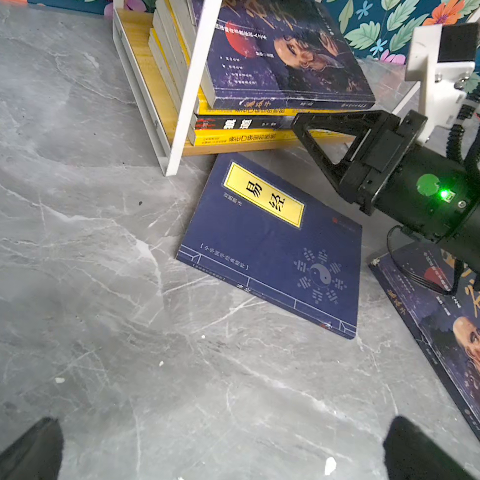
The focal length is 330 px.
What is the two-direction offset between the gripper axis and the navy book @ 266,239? right by 4.4 cm, then down by 5.4 cm
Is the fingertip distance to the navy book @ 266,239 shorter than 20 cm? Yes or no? no
